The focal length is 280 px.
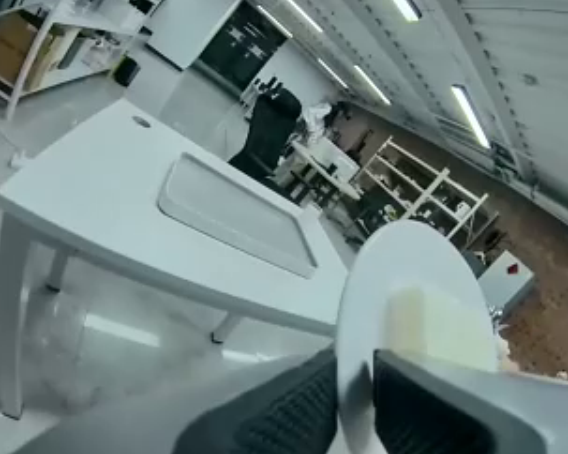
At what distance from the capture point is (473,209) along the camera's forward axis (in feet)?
10.857

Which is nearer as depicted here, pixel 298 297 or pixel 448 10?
pixel 298 297

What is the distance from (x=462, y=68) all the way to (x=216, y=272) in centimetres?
315.8

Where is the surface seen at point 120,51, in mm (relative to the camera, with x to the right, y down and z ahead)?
(-1715, -1695, 2499)

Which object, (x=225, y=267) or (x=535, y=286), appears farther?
(x=535, y=286)

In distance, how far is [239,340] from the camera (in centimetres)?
132.0

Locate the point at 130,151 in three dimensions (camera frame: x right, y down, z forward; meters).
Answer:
(-0.312, -0.147, 0.551)

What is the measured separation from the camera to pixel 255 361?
49.89 inches

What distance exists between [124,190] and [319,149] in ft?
7.905

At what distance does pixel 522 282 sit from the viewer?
2.508 m

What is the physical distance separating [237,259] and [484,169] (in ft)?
16.101

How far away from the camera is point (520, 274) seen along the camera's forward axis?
2.551 m

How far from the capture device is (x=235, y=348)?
4.157ft

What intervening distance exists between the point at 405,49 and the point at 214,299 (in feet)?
14.451

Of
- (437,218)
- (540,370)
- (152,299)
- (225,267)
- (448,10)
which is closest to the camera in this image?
(225,267)

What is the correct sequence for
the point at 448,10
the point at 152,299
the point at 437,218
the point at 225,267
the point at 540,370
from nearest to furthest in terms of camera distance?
the point at 225,267, the point at 152,299, the point at 448,10, the point at 540,370, the point at 437,218

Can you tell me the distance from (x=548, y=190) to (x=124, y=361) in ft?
15.772

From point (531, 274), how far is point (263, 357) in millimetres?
3145

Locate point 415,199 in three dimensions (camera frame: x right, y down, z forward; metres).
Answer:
(2.098, -0.442, 4.194)

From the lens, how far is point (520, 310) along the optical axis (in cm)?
277.4

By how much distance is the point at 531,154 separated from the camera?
2.805 meters

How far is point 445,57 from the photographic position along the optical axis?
274.0cm

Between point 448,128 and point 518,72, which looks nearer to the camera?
point 518,72
